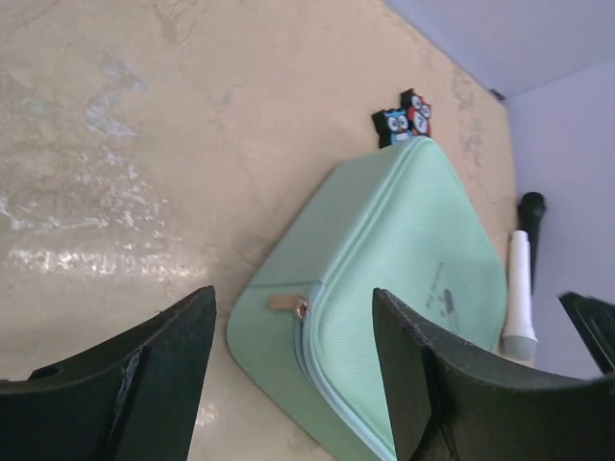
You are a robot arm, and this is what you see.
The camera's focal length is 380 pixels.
The camera is separated from the spot at x=558, y=20 by 59.7 centimeters.
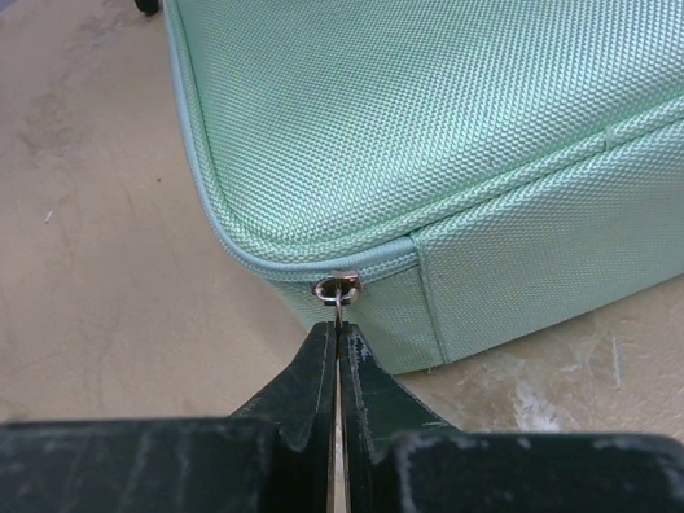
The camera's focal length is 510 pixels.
The camera is separated from the spot at x=236, y=218 by 14.2 centimeters.
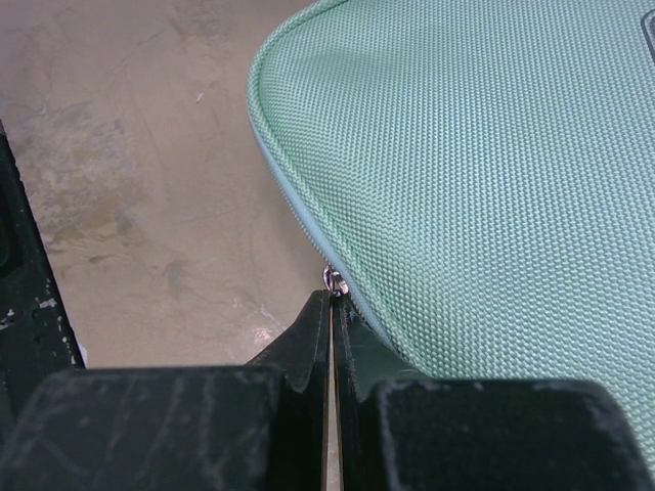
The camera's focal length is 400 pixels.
The camera is separated from the spot at x=3, y=122 by 32.2 centimeters.
